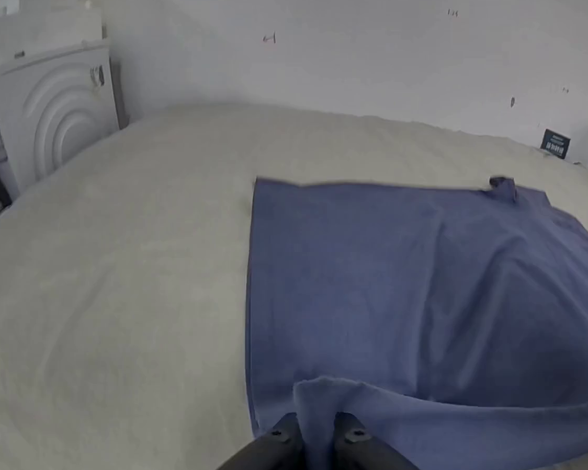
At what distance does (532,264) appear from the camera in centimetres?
31.6

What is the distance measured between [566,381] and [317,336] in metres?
0.26

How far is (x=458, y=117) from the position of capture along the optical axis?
3.385 feet

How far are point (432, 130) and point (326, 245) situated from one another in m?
0.80

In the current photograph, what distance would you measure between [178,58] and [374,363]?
4.097ft

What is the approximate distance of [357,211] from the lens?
39.6 cm

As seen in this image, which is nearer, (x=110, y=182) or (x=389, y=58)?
(x=110, y=182)

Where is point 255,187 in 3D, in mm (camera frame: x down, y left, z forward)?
(-70, 58, 437)

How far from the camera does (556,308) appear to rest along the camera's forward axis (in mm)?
251

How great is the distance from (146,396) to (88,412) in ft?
0.19

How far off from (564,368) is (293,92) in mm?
1136

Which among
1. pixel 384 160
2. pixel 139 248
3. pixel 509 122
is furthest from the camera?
pixel 509 122

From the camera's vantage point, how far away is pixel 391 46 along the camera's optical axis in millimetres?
928

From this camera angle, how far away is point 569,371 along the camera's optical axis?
18.6 centimetres

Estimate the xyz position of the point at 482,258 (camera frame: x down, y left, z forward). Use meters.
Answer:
(0.022, -0.234, 0.321)

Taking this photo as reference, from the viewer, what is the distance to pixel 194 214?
39.3 centimetres

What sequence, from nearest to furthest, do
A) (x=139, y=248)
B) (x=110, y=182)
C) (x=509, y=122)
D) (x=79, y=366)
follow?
1. (x=79, y=366)
2. (x=139, y=248)
3. (x=110, y=182)
4. (x=509, y=122)

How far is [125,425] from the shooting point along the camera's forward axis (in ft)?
0.56

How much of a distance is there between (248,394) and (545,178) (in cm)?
94.6

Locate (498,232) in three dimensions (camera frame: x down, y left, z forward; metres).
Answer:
(-0.015, -0.301, 0.373)

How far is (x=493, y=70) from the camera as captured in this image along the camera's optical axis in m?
0.90

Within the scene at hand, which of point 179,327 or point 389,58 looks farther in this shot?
point 389,58

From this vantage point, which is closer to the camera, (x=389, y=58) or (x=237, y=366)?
(x=237, y=366)
